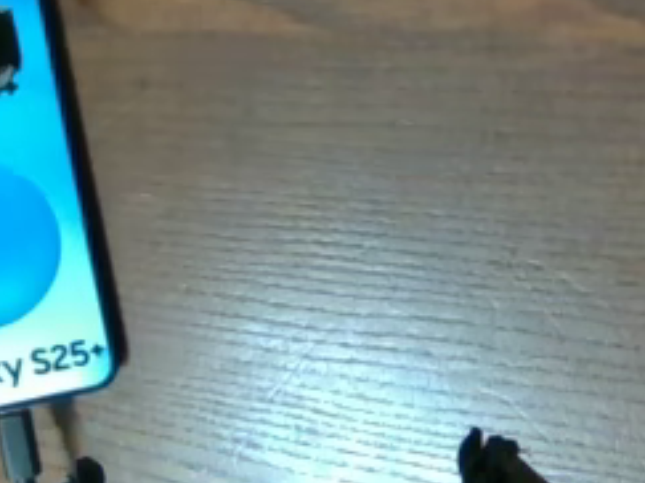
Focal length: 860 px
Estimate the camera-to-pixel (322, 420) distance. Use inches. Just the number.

10.8

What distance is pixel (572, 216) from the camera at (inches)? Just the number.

9.5

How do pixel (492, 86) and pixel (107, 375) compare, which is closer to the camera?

pixel (492, 86)

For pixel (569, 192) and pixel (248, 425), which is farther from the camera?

pixel (248, 425)

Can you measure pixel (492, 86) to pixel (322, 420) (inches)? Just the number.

4.5

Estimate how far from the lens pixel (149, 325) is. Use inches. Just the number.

11.1

